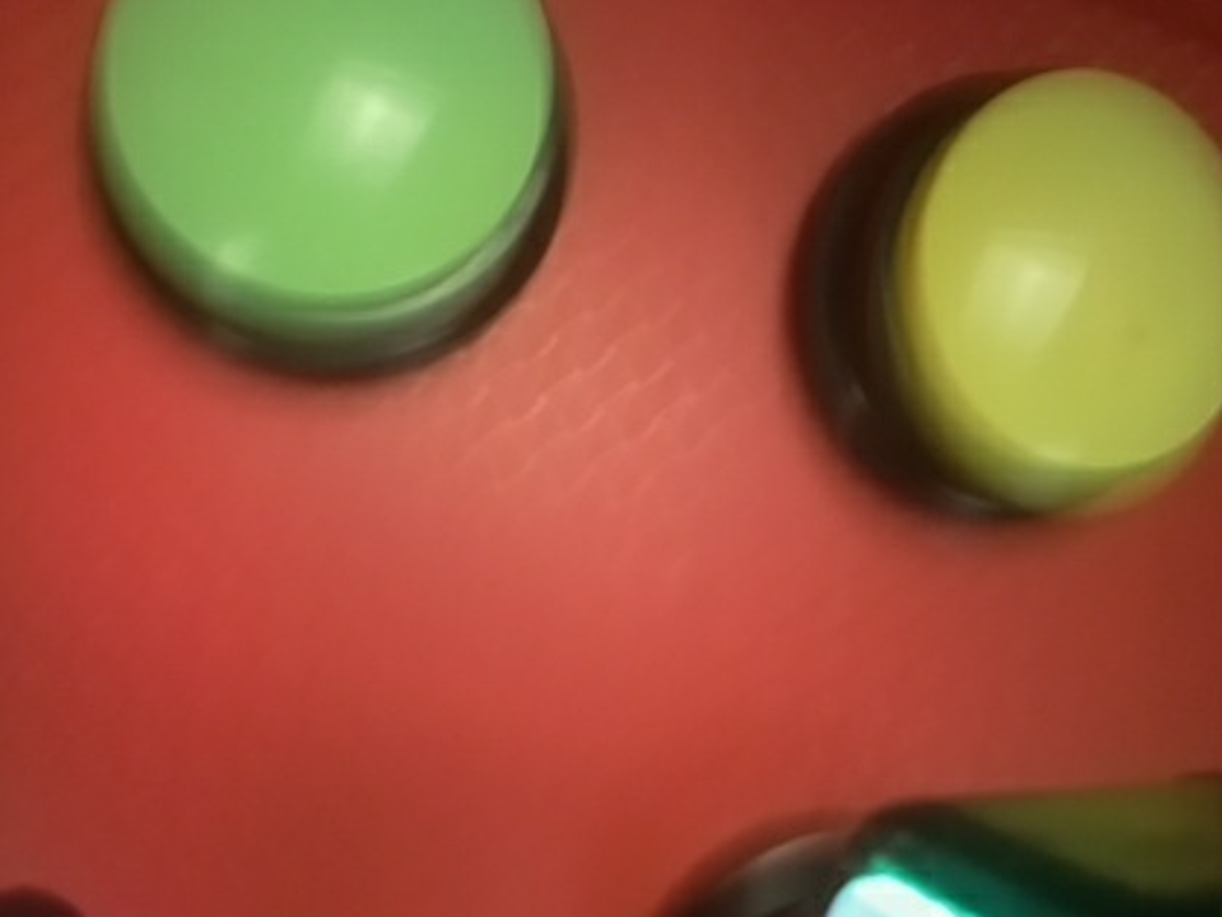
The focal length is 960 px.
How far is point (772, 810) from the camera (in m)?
0.202
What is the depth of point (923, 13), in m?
0.193
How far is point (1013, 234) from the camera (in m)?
0.160
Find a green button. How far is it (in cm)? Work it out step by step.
Position in the image: (333, 123)
Edges: (97, 129), (557, 129)
Apparent span = 557 − 97 = 460 px
Real span ≈ 7.5 cm
Depth = focal length × real span ÷ apparent span = 960 × 7.5 ÷ 460 = 15.7 cm
